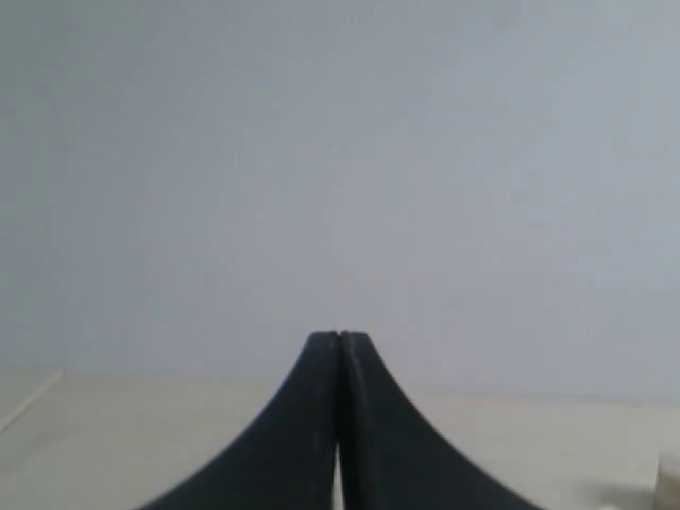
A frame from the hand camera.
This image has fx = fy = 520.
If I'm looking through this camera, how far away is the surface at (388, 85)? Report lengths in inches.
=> ~23.8 in
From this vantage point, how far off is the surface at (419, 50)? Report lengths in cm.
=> ~59.3 cm
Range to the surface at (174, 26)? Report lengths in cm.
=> ~59.1 cm
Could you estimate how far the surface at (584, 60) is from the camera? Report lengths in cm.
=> ~59.1 cm
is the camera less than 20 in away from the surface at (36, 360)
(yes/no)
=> no
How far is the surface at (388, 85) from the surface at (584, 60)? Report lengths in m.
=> ~0.220 m
